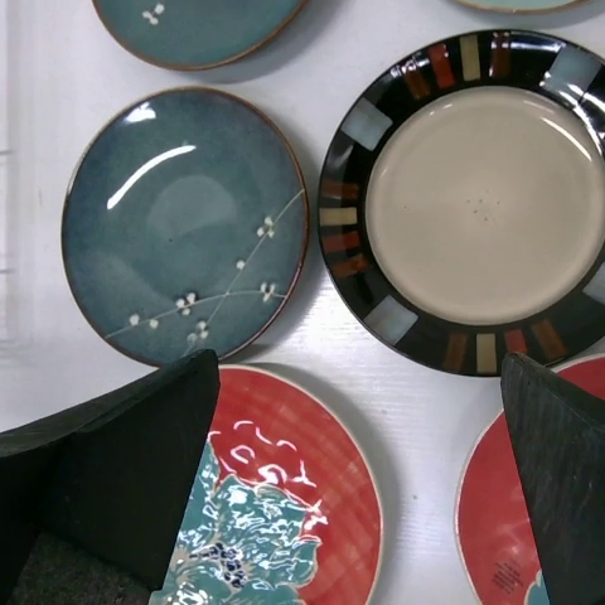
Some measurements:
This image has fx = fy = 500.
Quick check: is the teal flower at (243,551) within 0.48 meters of the fingertips on the gripper, as the crow flies?
A) No
B) Yes
Answer:
B
From the dark teal plate at (177,34), is the gripper toward the left or right edge of the image?
A) right
B) left
Answer:
A
Would advancing the gripper 0.58 meters along its pointing direction leave the fingertips short of the point level with the dark teal plate at (177,34)?
A) No
B) Yes
Answer:
A
